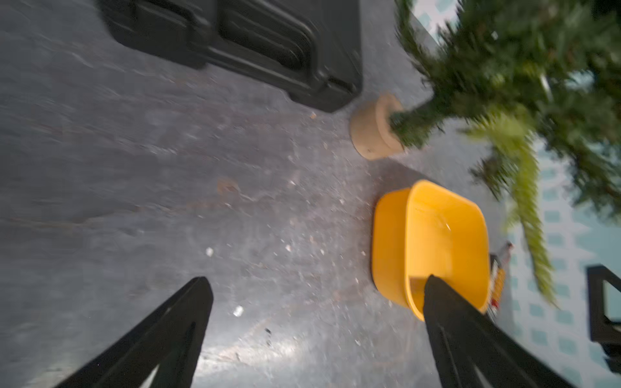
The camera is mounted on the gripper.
[request] Could you estimate how far the yellow tub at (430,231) is from the fingertips of the gripper in cm? Reply in plain English.
[reply] The straight-line distance between the gripper tips and the yellow tub is 37.6 cm.
